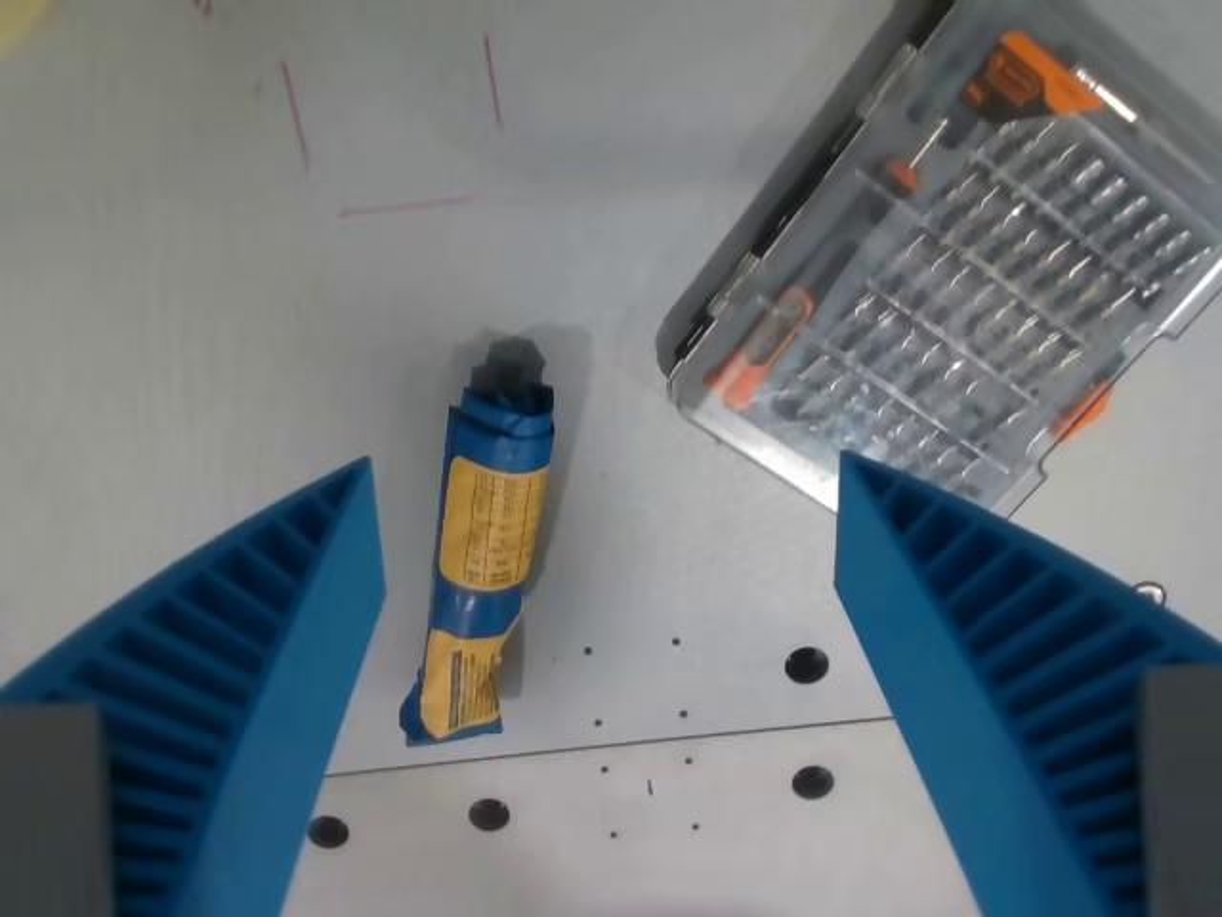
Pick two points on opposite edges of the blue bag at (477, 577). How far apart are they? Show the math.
Real size ≈ 15.8 cm
Opposite edges: (452, 739), (515, 341)
Apparent size = sqrt((515 - 452)^2 + (739 - 341)^2) = 403 px
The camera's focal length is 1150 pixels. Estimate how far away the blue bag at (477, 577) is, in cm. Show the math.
Depth = focal length * real size / apparent size = 1150 * 15.8 / 403 = 45.1 cm
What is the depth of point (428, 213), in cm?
39.0
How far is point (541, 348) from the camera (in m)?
0.41
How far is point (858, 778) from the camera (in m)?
0.50
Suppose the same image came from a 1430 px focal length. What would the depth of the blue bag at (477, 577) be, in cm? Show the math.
Depth = focal length * real size / apparent size = 1430 * 15.8 / 403 = 56.1 cm
